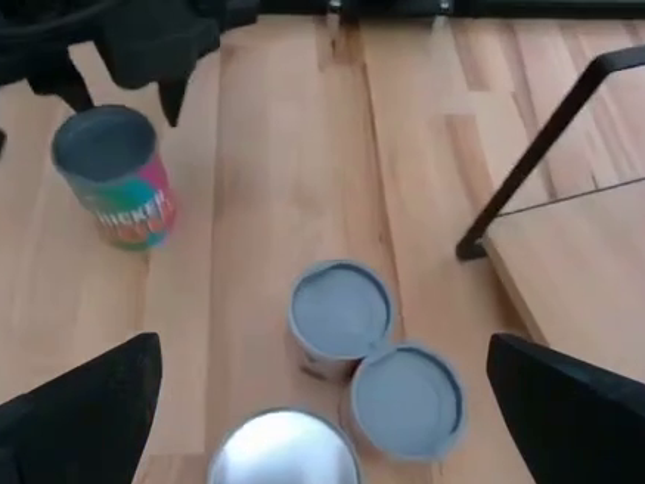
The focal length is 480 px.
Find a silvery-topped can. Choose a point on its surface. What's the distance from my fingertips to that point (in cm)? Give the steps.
Where the fingertips would meet: at (333, 350), depth ≈ 10.9 cm
Silvery-topped can: at (284, 474), depth ≈ 20.8 cm
Ahead = object depth - fingertip depth = 20.8 - 10.9 = 9.9 cm
Right of the fingertips ≈ -1.2 cm
Down from the fingertips ≈ 7.1 cm
Straight-line distance = sqrt(ahead^2 + right^2 + down^2) = sqrt(9.9^2 + (-1.2)^2 + 7.1^2) = 12.2 cm
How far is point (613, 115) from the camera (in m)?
0.44
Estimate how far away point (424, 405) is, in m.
0.27
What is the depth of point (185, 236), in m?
0.37
